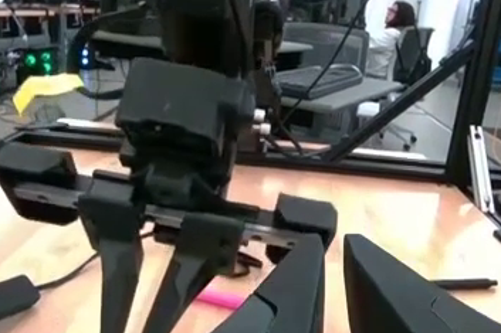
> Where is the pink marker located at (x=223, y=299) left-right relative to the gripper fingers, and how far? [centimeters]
Left 6.7 centimetres
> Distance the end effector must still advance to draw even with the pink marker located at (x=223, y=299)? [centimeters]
About 24.9 centimetres
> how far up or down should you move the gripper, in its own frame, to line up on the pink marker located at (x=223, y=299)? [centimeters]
Down 19.4 centimetres
